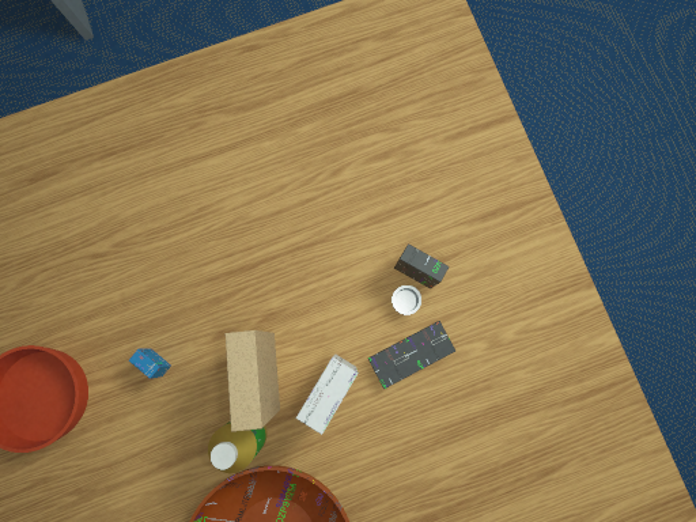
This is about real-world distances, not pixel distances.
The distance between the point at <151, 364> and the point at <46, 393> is 18.6 centimeters.
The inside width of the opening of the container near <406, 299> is 3.6 centimeters.
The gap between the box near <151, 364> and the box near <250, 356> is 12.3 centimeters.
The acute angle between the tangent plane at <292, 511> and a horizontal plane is 1 deg.
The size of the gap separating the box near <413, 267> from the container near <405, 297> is 1.4 centimeters.
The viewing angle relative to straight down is 9 deg.
